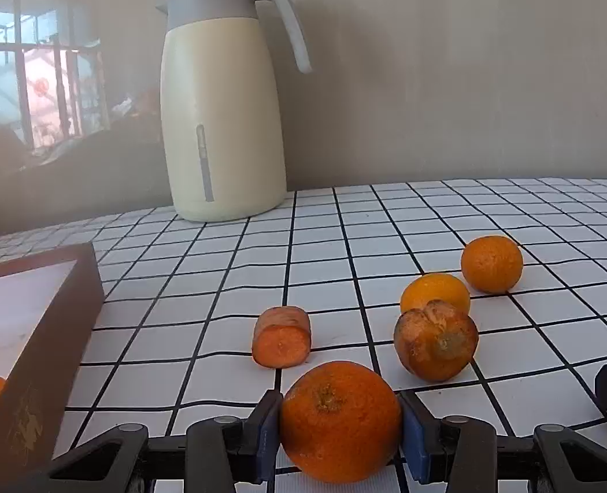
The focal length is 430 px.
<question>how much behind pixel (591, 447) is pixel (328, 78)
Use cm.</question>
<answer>46.3cm</answer>
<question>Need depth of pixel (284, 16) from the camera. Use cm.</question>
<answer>40.7cm</answer>
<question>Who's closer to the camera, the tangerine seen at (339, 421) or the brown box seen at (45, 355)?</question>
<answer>The tangerine</answer>
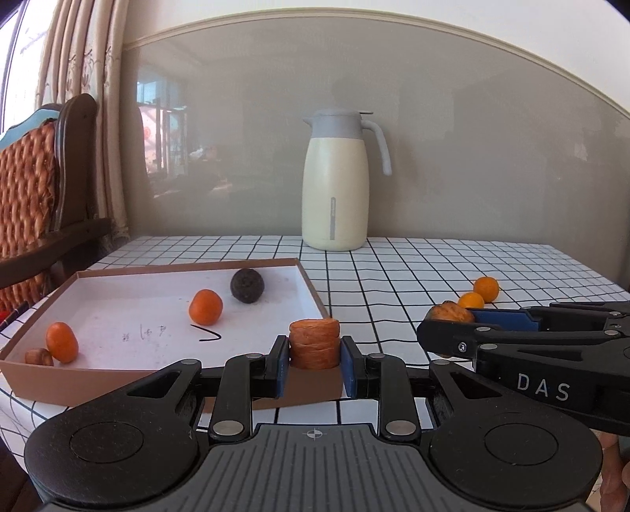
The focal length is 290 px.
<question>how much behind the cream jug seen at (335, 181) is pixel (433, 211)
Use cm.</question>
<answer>15.0cm</answer>
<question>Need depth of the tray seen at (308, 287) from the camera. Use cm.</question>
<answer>32.2cm</answer>
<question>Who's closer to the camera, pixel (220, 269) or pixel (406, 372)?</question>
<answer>Pixel (406, 372)</answer>
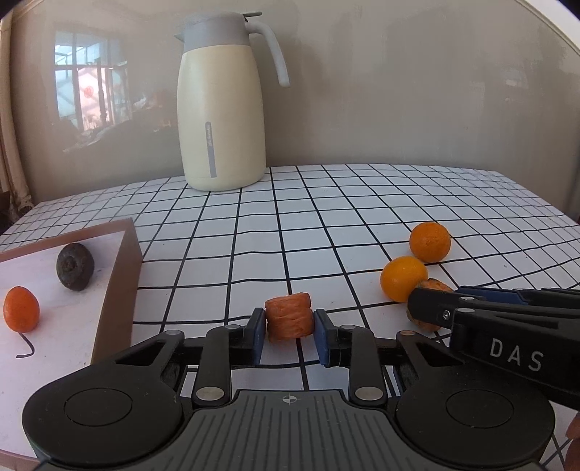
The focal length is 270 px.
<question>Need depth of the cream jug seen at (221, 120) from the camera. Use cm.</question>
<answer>32.7cm</answer>
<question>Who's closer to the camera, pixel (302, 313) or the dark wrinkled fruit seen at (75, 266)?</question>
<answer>Pixel (302, 313)</answer>
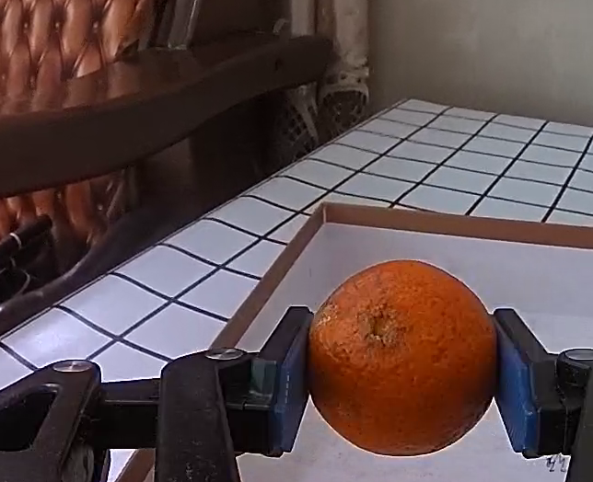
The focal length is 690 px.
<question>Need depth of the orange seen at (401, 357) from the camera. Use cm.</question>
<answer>12.4cm</answer>
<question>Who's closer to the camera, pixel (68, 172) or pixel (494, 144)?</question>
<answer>Pixel (68, 172)</answer>
